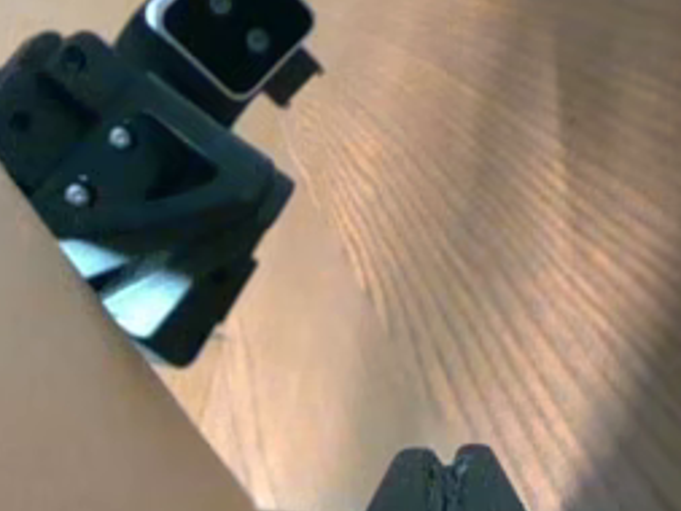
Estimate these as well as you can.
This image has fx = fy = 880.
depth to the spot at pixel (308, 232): 698 mm
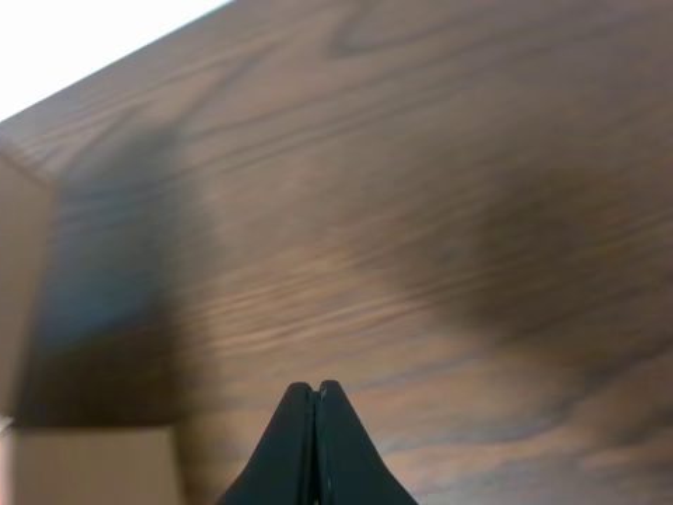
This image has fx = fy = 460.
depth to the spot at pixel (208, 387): 247 mm
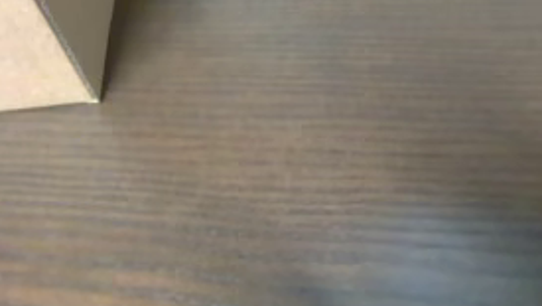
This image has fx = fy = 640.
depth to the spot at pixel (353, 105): 243 mm
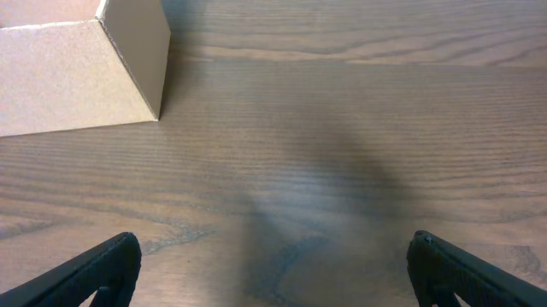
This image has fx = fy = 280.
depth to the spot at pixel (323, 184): 211 mm
